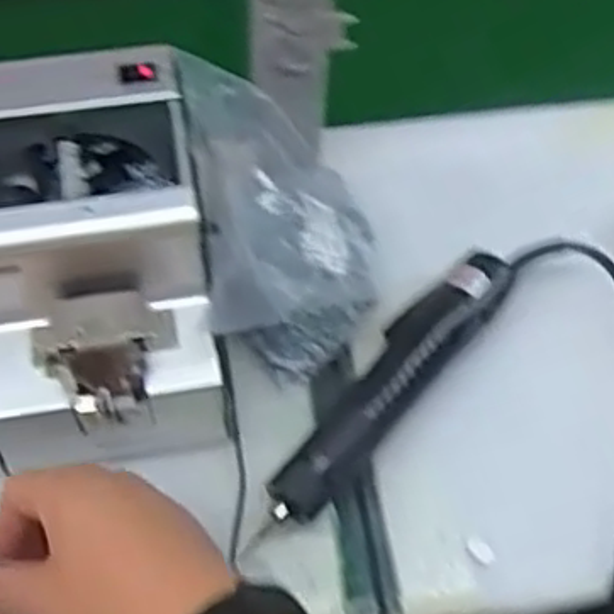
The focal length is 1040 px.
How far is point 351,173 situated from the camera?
0.713m

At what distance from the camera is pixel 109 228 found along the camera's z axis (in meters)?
0.508

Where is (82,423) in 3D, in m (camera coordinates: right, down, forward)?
(-0.117, 0.060, 0.551)

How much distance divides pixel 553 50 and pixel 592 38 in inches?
1.50

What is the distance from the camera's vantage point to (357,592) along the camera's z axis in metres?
0.565

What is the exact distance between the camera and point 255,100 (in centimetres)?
59.0

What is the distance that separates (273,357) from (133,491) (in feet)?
0.458

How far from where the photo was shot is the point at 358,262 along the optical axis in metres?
0.645

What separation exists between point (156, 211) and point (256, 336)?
13.9 centimetres

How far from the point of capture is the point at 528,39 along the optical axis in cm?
96.0

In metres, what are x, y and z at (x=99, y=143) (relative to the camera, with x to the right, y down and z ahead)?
(-0.114, -0.090, 0.570)

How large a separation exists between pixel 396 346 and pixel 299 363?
5.8cm

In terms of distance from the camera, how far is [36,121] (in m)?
0.535

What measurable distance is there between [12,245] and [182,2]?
385 mm

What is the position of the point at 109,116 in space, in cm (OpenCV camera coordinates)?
(-10.3, -10.1, 54.5)

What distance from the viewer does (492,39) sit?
0.950 m

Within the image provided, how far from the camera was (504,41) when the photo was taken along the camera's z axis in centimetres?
95.9

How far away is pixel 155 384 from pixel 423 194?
270 millimetres
